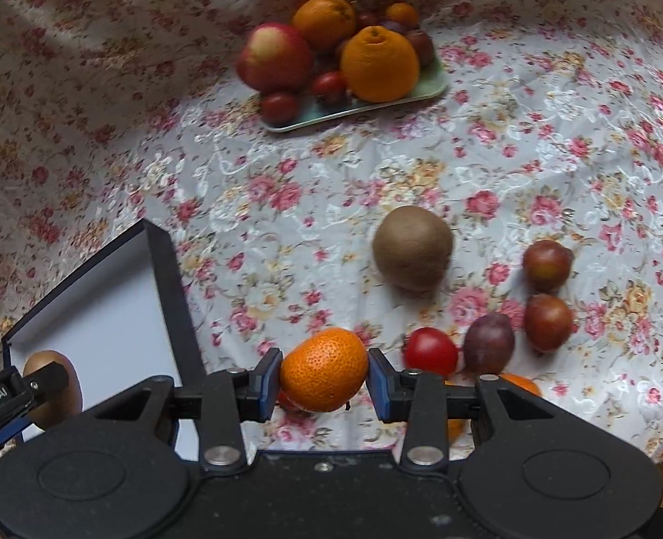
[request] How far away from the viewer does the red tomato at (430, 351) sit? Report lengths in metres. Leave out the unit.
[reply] 0.199
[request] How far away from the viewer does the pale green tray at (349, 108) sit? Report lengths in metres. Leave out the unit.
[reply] 0.294
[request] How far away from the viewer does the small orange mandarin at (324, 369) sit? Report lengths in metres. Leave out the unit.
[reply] 0.116
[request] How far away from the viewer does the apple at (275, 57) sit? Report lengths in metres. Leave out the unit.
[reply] 0.263
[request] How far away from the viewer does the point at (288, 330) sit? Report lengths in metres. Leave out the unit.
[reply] 0.251
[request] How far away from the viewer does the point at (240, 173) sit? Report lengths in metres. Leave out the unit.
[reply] 0.305
